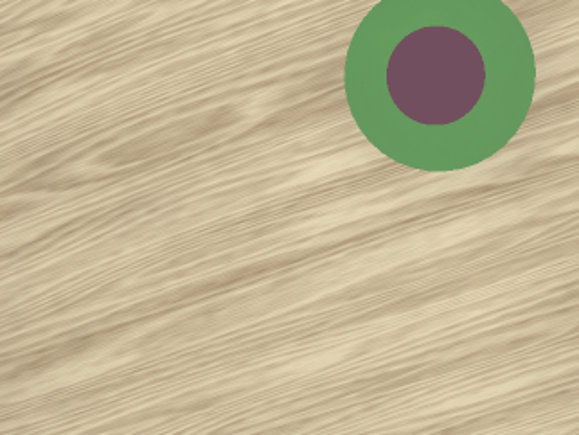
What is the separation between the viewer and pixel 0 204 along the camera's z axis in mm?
435

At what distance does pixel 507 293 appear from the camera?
0.387m

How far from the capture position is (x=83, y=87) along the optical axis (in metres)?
0.414

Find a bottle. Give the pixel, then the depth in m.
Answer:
(439, 74), 0.235 m

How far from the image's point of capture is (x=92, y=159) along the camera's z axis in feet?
1.377

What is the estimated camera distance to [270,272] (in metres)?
0.410
